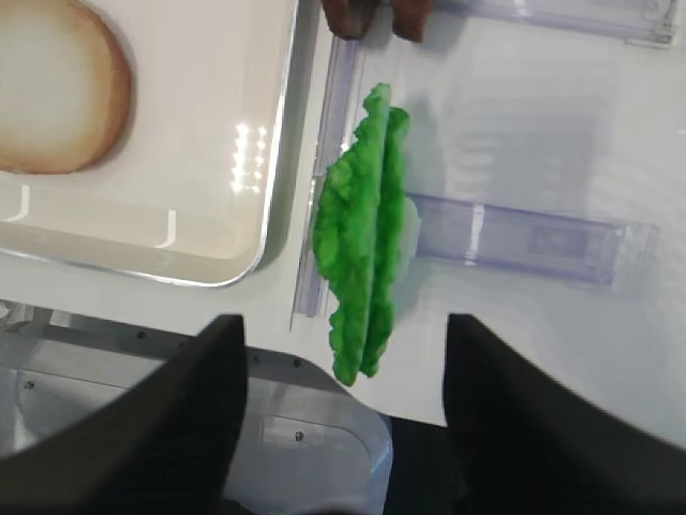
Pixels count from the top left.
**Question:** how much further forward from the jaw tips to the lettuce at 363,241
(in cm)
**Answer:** 4.5 centimetres

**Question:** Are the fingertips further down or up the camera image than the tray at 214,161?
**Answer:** down

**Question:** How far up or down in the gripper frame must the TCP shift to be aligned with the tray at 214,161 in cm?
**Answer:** 0.3 centimetres up

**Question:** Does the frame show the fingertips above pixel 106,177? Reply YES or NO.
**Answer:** NO

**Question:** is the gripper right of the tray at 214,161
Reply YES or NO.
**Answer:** YES

